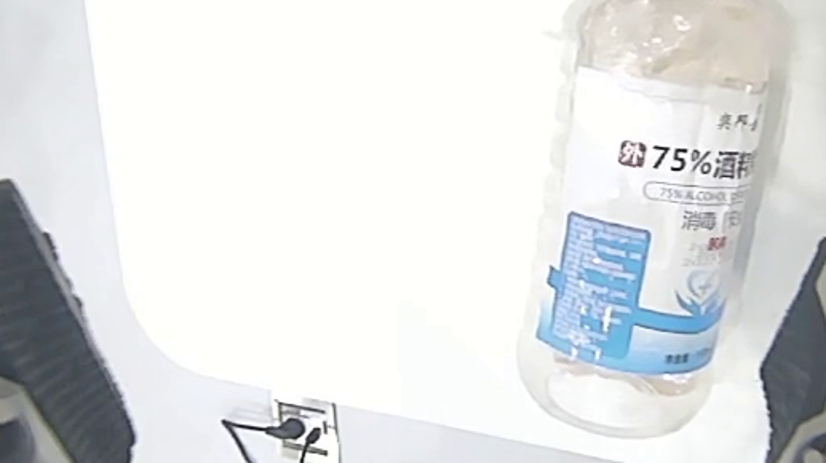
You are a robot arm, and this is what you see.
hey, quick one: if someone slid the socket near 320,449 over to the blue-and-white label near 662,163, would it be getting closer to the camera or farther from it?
closer
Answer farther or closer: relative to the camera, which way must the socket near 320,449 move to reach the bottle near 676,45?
closer
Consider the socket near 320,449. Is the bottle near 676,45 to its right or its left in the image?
right
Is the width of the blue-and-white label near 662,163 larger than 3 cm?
yes
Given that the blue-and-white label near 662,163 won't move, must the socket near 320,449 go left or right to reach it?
right
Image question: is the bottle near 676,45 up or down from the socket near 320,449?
up
